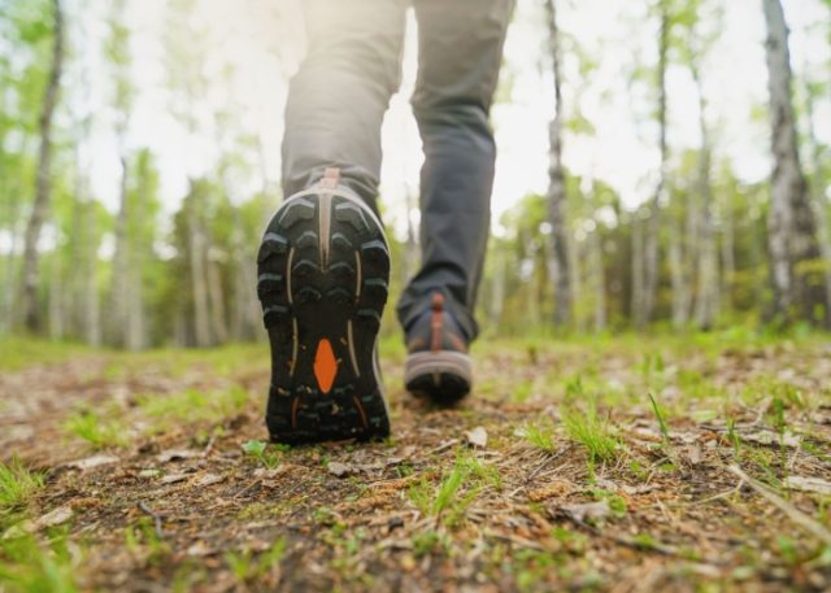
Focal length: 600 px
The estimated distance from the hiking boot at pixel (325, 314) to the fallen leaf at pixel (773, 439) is 40.2 cm.
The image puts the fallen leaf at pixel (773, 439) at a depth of 51.7 cm.
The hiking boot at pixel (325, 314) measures 10.2 cm across.
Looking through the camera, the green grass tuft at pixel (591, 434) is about 50.9 cm away.
